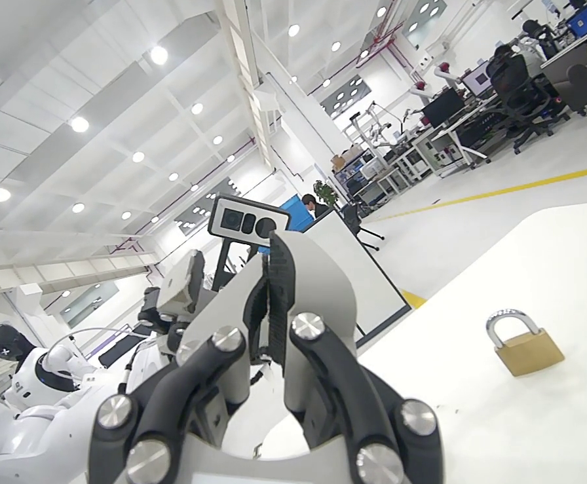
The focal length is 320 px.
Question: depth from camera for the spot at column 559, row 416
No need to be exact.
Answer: The spot at column 559, row 416 appears at a camera distance of 0.2 m.

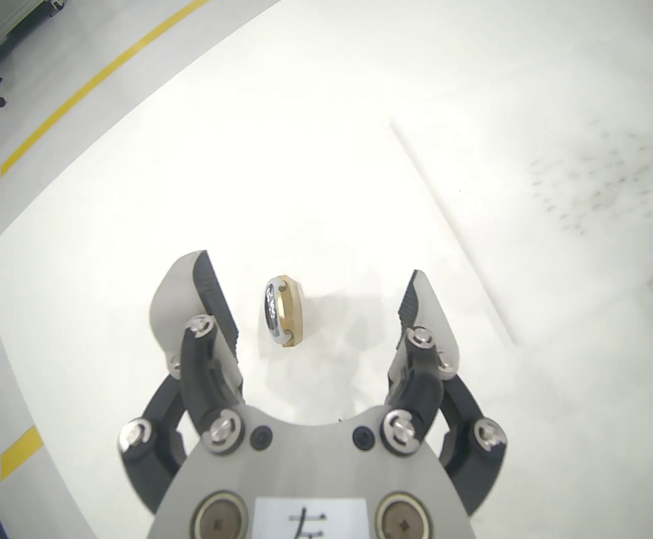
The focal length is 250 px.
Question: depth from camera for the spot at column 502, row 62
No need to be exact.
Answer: The spot at column 502, row 62 appears at a camera distance of 0.2 m.

